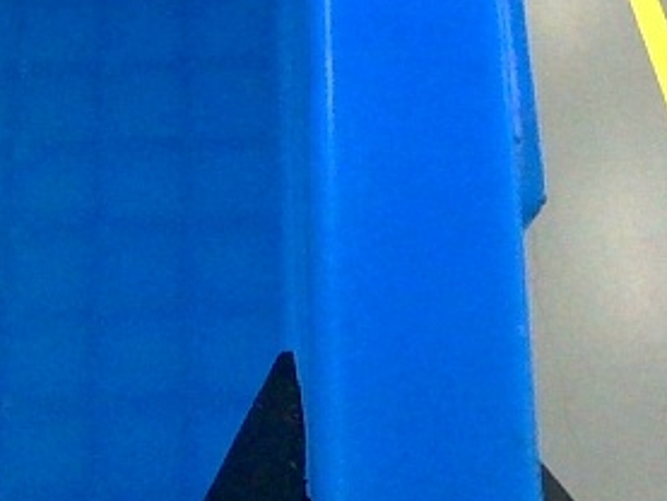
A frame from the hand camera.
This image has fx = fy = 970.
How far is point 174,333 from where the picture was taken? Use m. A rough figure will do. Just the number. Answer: 0.23
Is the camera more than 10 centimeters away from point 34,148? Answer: yes
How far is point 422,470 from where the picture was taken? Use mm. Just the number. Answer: 70
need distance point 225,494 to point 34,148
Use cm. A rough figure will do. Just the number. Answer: 18
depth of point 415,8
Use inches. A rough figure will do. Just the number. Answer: 3
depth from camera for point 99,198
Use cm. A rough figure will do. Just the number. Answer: 23
